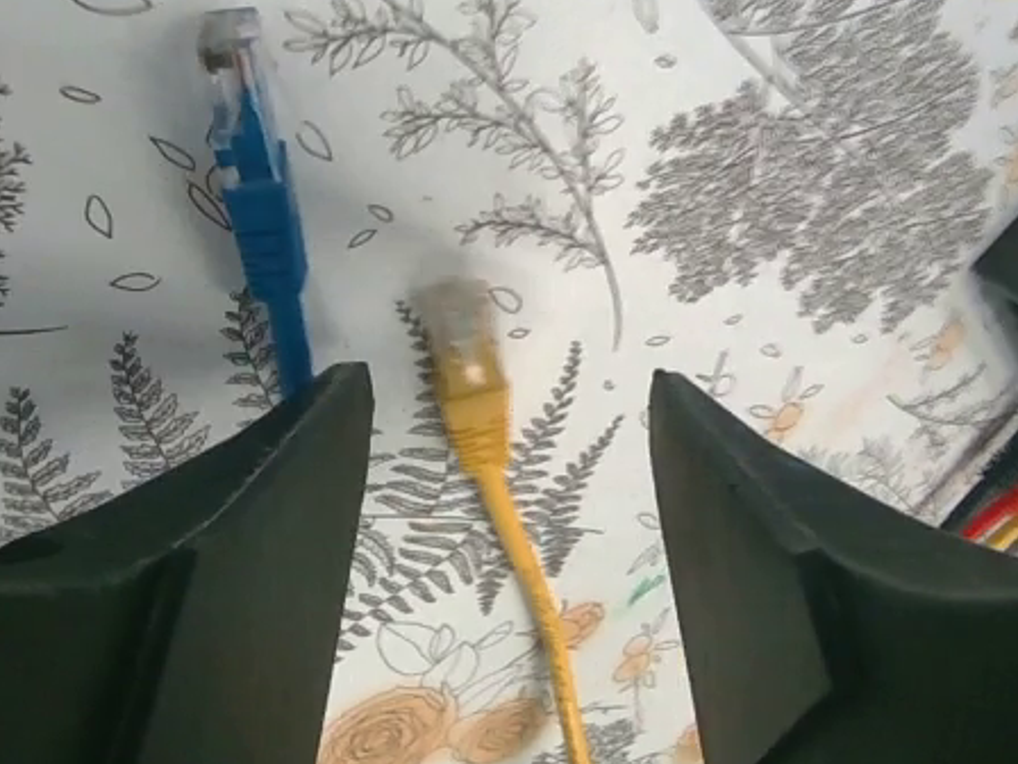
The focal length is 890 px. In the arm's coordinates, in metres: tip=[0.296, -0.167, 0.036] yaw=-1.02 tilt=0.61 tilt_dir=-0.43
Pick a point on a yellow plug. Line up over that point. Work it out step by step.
Yellow plug: pixel (473, 394)
Going straight down, the gripper lands at: (438, 316)
Error right in the image ≈ 0.005 m
Error up in the image ≈ -0.017 m
Image right, in the arm's axes = (cos(yaw), sin(yaw)) = (cos(-1.02), sin(-1.02)) = (0.523, -0.852)
Image up, in the arm's axes = (-sin(yaw), cos(yaw)) = (0.852, 0.523)
Move = error right × image right + error up × image up = 0.005 × (0.523, -0.852) + (-0.017) × (0.852, 0.523) = (-0.012, -0.013) m
Goal = tip + move = (0.296, -0.167) + (-0.012, -0.013) = (0.284, -0.180) m
Distance to move = √((-0.012)² + (-0.013)²) = 0.018 m
Lined up to begin with (within 0.02 m)? 0.018 < 0.02, so yes
